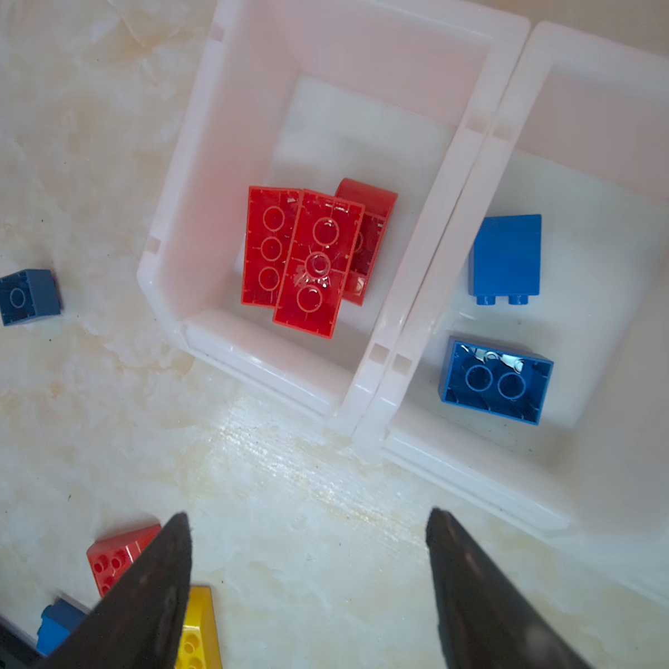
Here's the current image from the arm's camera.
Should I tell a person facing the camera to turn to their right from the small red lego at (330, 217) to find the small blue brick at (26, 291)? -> Yes
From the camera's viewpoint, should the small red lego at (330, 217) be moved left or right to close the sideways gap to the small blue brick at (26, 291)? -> Left
